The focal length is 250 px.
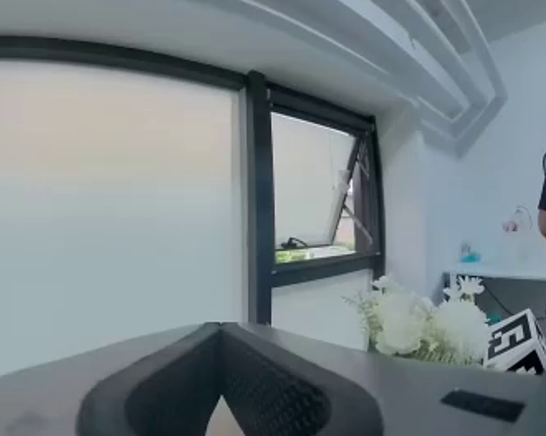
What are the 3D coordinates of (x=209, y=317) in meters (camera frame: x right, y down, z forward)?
(-0.237, 0.398, 0.928)

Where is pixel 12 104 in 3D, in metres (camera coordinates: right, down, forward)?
(-0.835, -0.375, 0.492)

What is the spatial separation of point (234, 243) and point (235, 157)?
361 millimetres

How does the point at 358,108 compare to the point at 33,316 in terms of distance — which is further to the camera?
the point at 358,108

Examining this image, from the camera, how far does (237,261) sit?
1.01 meters

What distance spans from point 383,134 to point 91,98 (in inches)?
61.61

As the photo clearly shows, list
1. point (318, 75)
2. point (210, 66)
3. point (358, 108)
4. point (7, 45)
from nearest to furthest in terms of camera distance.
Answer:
point (7, 45) < point (210, 66) < point (318, 75) < point (358, 108)

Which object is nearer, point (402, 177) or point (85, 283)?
point (85, 283)

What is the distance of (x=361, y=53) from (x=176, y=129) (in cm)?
98.2

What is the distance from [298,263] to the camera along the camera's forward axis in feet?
3.73

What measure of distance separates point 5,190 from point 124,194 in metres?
0.40

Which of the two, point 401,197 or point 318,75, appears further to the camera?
point 401,197

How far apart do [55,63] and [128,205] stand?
0.60 metres

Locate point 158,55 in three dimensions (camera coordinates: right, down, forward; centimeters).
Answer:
(-40.8, -62.0, 76.0)

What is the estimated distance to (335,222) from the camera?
162.4cm

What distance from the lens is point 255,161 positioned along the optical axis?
0.98m

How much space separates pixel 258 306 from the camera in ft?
3.20

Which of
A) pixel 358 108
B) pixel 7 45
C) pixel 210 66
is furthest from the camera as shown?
pixel 358 108

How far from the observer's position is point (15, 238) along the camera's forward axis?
0.52 m

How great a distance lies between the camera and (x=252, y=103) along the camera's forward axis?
0.99 meters

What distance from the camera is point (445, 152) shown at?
178.9 cm

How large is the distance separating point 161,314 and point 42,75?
3.205 ft

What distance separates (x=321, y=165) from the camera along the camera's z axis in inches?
58.02
